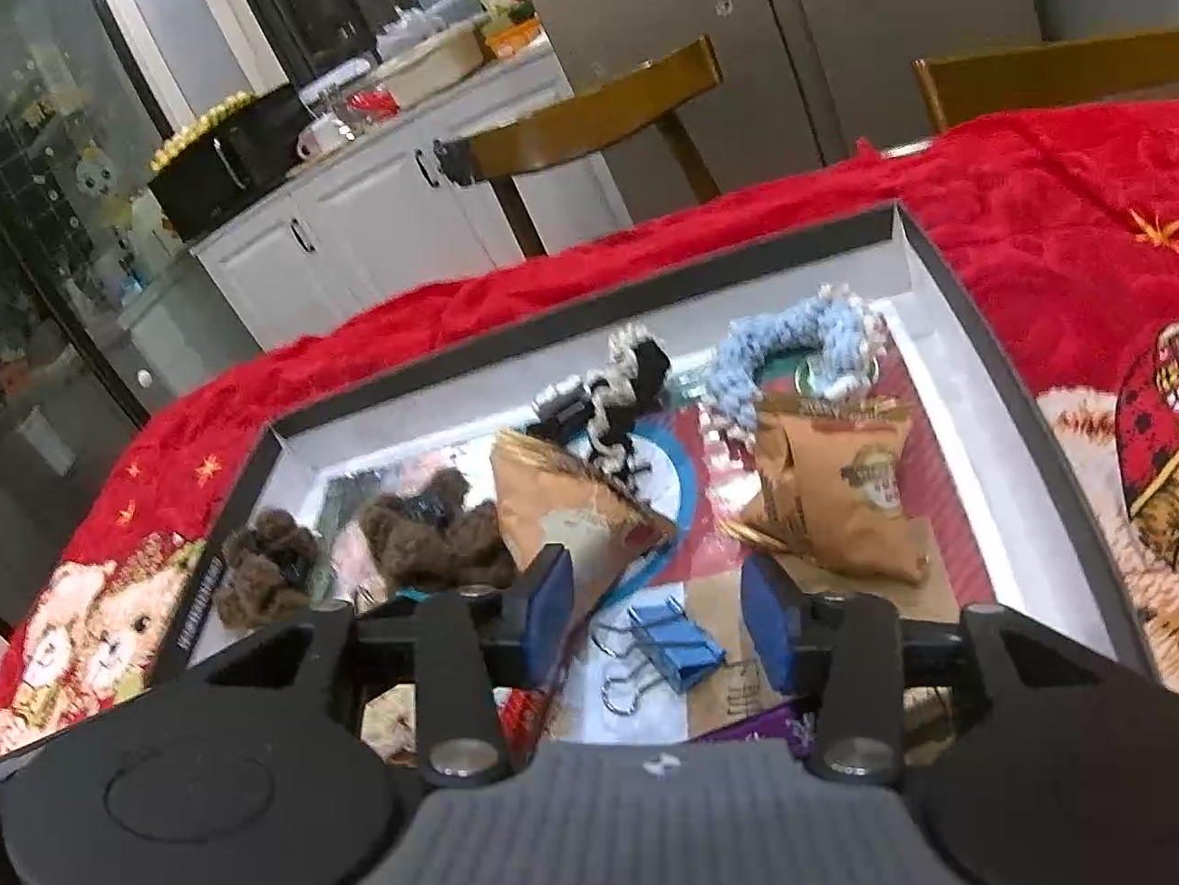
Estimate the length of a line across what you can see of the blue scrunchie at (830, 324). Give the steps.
Physical span ≈ 5.8 cm
Edges: (709, 394), (860, 311)
Span in the image = √((860 - 709)² + (394 - 311)²) = 172 px
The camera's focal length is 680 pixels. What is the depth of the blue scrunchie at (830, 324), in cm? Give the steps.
Distance = focal length · physical span / span in the image = 680 · 5.8 / 172 = 22.9 cm
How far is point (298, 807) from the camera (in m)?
0.04
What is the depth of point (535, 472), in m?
0.20
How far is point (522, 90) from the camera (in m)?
1.49
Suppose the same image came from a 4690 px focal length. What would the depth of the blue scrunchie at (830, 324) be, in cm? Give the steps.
Distance = focal length · physical span / span in the image = 4690 · 5.8 / 172 = 158.2 cm
